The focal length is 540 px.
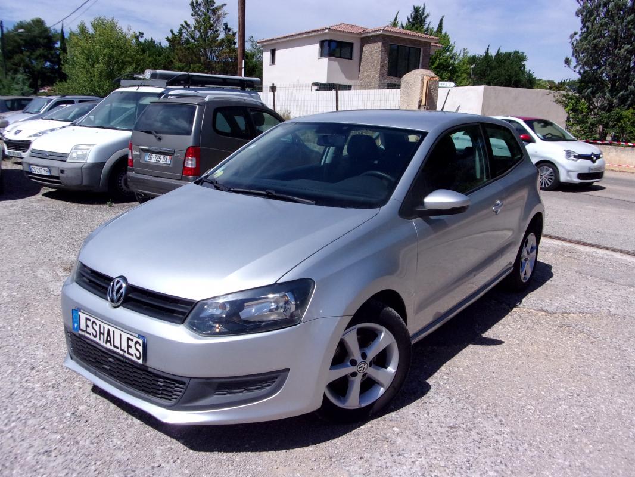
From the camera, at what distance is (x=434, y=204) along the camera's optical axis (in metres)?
3.13

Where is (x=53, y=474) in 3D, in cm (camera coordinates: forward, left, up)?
(244, 120, -107)

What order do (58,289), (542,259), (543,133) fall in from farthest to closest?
(543,133) → (542,259) → (58,289)

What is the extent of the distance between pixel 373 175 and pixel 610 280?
3532 mm

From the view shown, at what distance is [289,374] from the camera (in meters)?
2.47

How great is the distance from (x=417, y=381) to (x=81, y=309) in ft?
6.60

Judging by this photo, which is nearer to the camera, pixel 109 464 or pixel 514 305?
pixel 109 464

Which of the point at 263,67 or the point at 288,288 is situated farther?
the point at 263,67

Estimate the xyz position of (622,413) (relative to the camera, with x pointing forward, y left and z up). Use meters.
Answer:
(3.11, -1.77, -1.01)

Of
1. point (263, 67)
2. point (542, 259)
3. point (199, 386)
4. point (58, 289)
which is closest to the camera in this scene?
point (199, 386)

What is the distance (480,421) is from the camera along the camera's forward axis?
2.97m

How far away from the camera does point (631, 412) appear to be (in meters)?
3.12

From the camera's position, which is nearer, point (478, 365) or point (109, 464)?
point (109, 464)

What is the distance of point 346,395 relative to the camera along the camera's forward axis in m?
2.80

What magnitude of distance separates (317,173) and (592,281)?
3.51 meters

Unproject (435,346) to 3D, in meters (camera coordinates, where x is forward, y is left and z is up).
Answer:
(3.89, -0.86, -0.78)

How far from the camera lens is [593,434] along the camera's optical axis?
2891mm

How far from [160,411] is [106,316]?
1.72ft

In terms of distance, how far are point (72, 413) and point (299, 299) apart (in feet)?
4.86

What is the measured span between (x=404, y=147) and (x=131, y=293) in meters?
1.95

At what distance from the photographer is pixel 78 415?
113 inches

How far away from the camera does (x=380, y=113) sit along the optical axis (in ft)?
13.5

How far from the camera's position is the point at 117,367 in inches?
104
